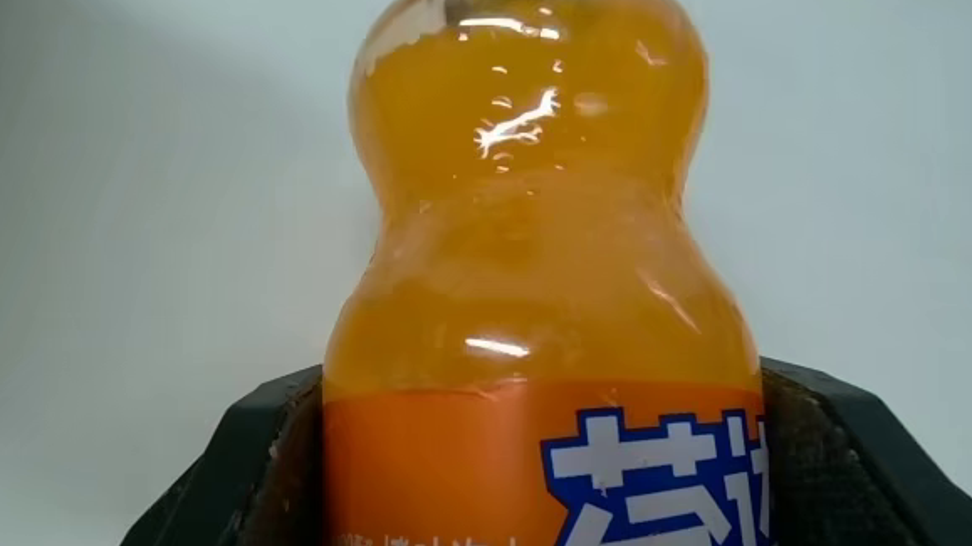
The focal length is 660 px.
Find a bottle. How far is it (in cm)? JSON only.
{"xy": [531, 338], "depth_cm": 7.0}
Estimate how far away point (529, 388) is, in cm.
6.7
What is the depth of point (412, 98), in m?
0.089
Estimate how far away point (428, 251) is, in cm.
8.1
